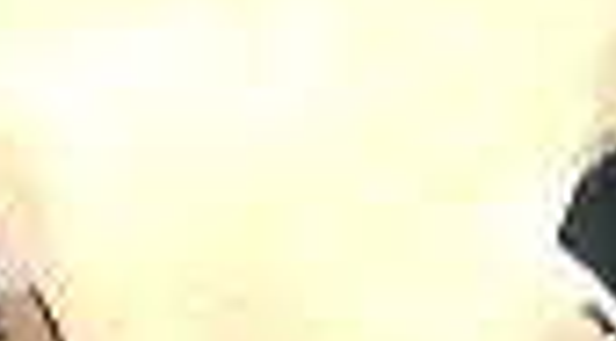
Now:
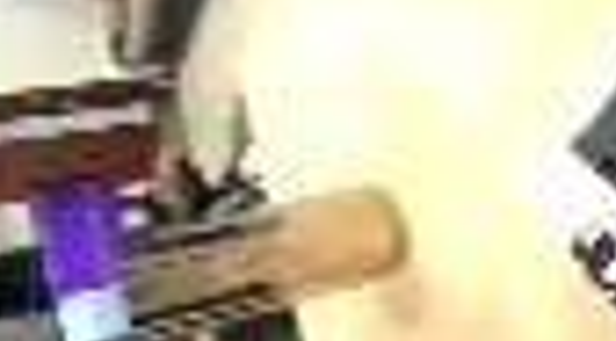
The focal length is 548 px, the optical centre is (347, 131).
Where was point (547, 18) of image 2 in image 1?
[88, 56]
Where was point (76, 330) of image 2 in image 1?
out of view
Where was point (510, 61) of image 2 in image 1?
[74, 123]
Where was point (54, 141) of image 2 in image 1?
out of view
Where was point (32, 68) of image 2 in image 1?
out of view
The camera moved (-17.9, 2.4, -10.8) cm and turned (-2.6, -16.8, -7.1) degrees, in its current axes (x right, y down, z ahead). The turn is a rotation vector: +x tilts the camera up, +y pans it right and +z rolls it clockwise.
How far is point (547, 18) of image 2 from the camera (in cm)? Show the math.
Match in image 1: (88, 56)
Lens distortion: too large to triangulate
Depth: about 36.6 cm
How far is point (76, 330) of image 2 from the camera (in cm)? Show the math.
Match in image 1: out of view, so can't triangulate
Depth: about 197.2 cm
